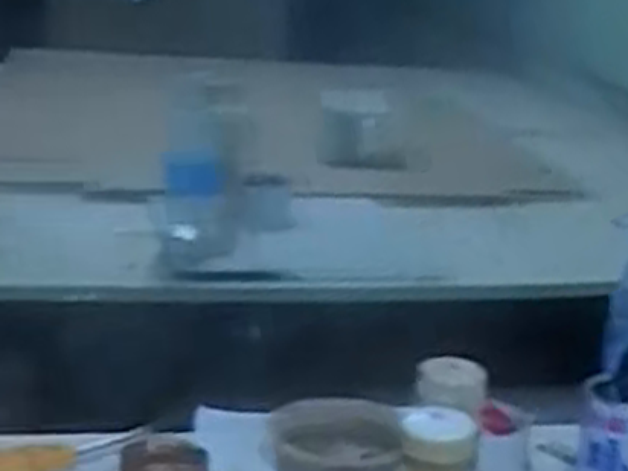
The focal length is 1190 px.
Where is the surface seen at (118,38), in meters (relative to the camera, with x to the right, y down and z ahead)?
(-0.455, -0.460, 2.836)

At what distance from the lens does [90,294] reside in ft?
4.942

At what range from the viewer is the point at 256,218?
163.0cm

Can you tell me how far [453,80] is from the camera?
2.483 meters

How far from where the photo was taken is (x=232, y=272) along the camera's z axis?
149.3cm

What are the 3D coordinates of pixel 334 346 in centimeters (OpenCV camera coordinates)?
(2.8, 14.6, 157.6)

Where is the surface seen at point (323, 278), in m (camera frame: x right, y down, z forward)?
(0.013, 0.055, 1.549)

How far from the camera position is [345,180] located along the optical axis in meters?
1.963

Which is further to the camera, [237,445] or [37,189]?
[37,189]

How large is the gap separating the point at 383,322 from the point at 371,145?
0.486 m

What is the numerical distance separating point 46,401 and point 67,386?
4.9 centimetres

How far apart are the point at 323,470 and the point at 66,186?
102.7cm

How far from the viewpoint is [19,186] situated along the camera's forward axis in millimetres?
1890

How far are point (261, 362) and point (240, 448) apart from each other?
49.2 centimetres

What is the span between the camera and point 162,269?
150.3 centimetres

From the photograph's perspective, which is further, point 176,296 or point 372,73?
point 372,73

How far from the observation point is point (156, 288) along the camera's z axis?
149.8 centimetres

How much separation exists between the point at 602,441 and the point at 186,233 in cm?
83.9

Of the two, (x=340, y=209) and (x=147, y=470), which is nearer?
(x=147, y=470)

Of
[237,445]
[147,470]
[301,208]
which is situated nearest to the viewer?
[147,470]

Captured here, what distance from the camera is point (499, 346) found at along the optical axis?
1647 millimetres

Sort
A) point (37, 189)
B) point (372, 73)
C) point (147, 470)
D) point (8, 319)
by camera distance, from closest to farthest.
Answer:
point (147, 470) → point (8, 319) → point (37, 189) → point (372, 73)

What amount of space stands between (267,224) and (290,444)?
66.6 centimetres
